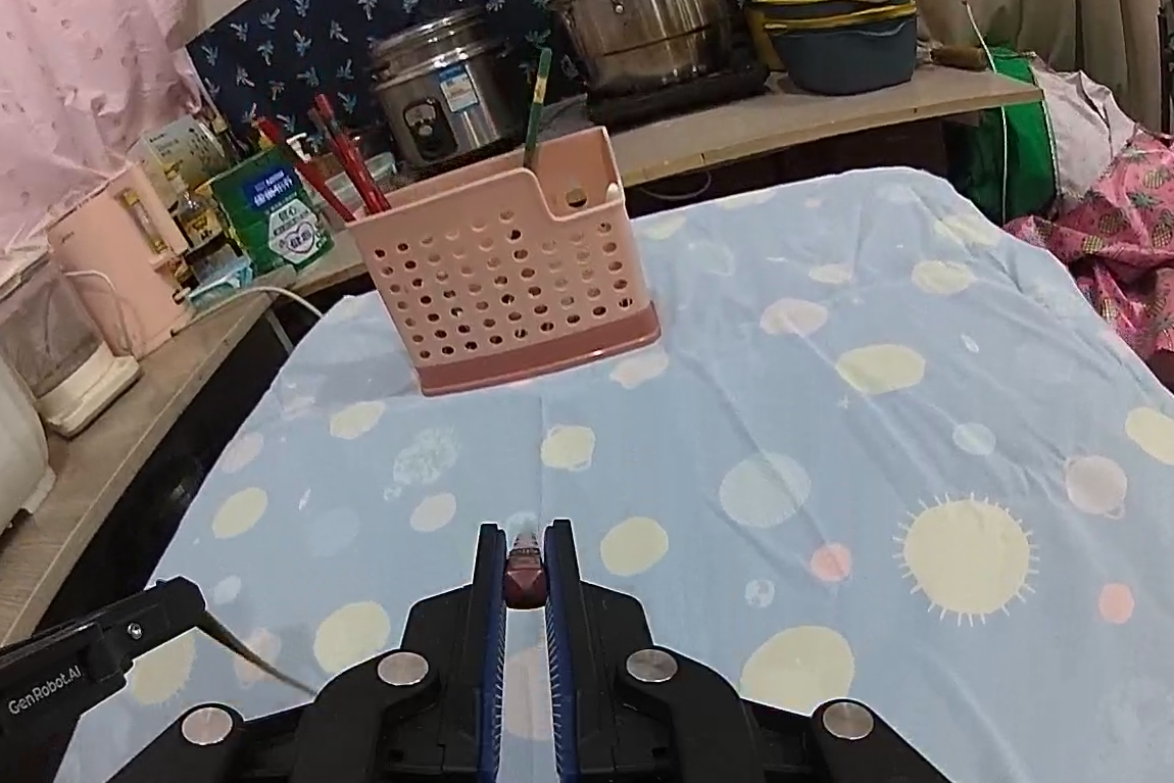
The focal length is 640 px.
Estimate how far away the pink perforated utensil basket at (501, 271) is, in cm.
44.8
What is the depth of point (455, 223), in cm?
40.0
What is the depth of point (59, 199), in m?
0.83
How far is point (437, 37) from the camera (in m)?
0.91
